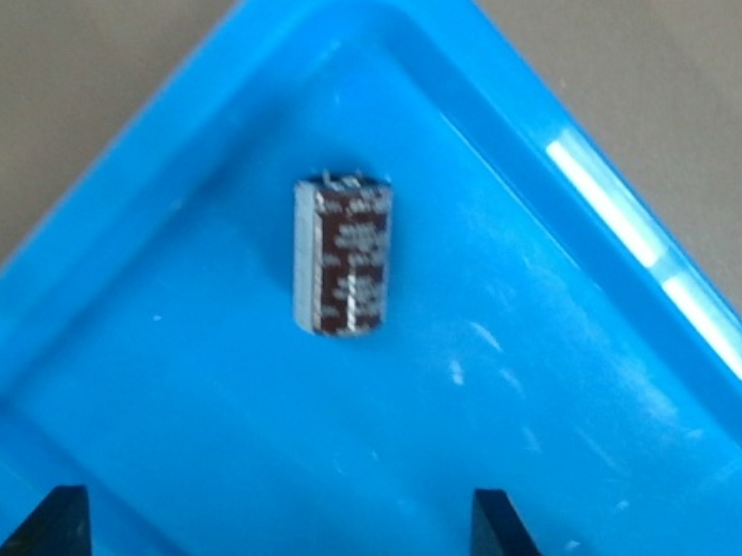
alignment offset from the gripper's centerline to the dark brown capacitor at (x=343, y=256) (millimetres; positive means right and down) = [17, -66]
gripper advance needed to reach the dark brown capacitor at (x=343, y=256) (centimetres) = 3.1
